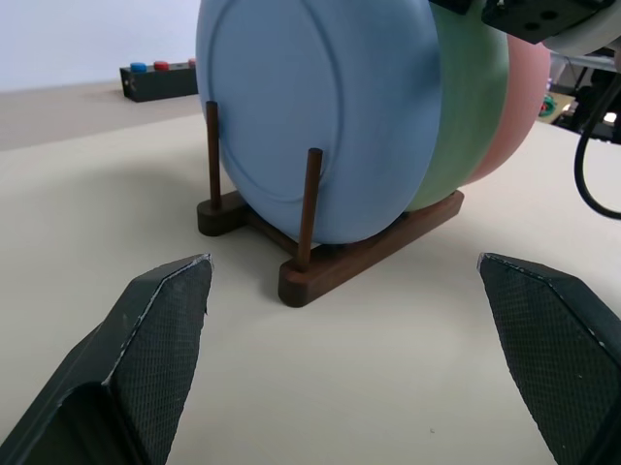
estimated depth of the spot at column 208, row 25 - 23.5 cm
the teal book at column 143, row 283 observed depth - Not in frame
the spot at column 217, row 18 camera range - 22.5 cm
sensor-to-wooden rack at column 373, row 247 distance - 27.8 cm
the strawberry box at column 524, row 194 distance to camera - Not in view
